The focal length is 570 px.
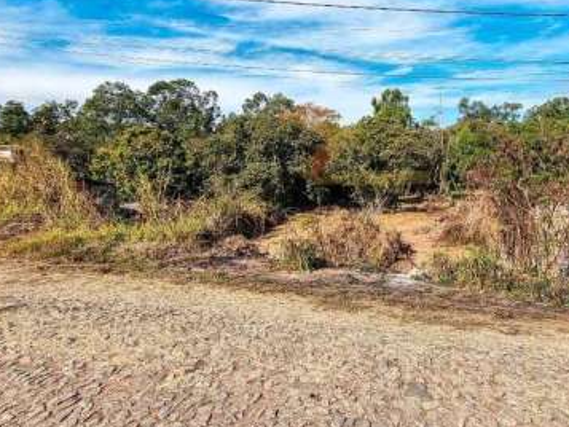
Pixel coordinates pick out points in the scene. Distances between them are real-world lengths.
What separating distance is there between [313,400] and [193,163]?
12.0 m

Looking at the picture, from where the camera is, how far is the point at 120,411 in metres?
3.58

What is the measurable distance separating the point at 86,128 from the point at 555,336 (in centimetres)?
2690

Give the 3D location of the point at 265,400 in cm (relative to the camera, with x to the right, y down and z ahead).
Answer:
(-10, 115, 370)

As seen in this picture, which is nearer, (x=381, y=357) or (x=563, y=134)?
(x=381, y=357)

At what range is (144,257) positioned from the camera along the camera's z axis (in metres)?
9.63

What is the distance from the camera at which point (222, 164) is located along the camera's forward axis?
1523cm

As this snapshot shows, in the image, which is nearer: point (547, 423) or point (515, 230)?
point (547, 423)

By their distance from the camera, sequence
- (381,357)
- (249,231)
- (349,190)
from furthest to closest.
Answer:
1. (349,190)
2. (249,231)
3. (381,357)

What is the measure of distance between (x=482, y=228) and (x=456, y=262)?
24.3 inches

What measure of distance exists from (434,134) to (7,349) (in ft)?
56.0

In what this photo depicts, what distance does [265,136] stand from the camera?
15.4 m

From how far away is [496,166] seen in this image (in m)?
8.17

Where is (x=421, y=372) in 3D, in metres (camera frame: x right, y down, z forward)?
(1.00, 1.14, 4.13)

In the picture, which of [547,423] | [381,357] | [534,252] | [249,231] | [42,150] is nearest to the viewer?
[547,423]

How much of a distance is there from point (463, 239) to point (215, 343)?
5.77 meters

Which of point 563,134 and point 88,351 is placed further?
point 563,134

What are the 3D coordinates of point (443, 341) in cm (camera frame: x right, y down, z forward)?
(140, 112, 494)

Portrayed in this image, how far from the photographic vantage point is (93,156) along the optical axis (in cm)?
1640

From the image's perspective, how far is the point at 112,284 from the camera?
7.60 meters

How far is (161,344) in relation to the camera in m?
4.83

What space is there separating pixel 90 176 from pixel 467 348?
1292 centimetres

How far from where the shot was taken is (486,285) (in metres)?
7.36
